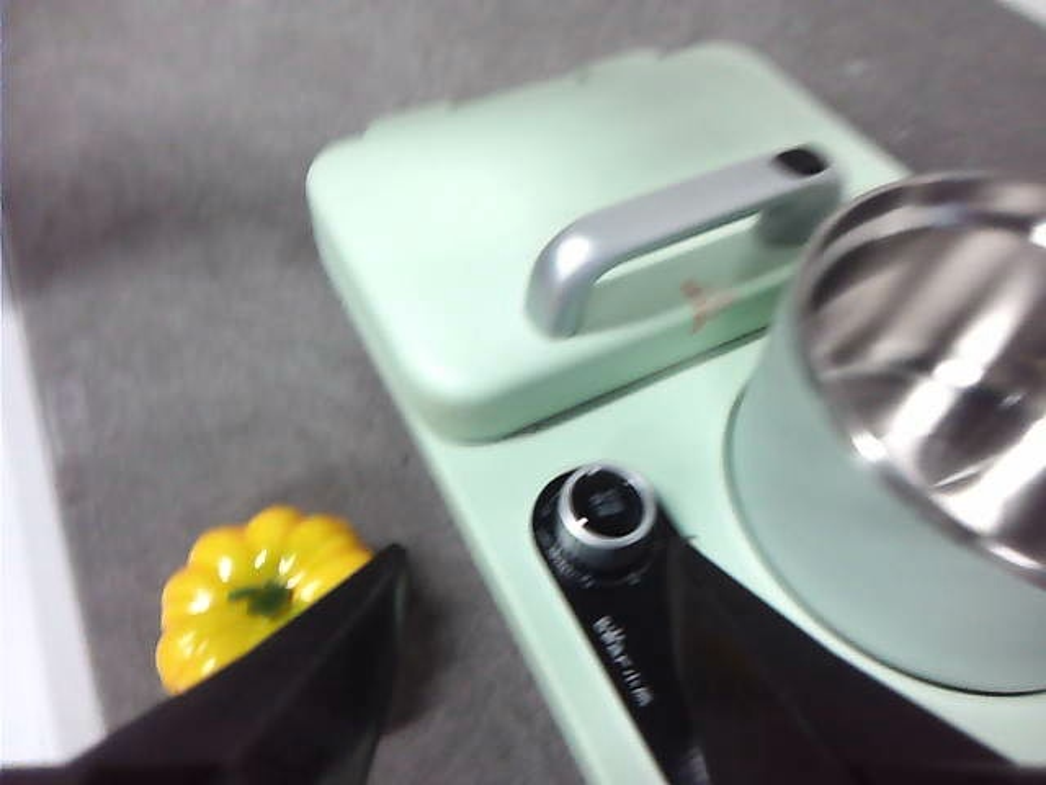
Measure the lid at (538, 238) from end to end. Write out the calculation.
Actual size ≈ 25.3 cm
Endpoints: (352, 316), (830, 116)
Size in the image = √((830 − 352)² + (316 − 116)²) = 518 px
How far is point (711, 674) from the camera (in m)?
0.098
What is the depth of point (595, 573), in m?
0.256
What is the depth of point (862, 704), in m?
0.074
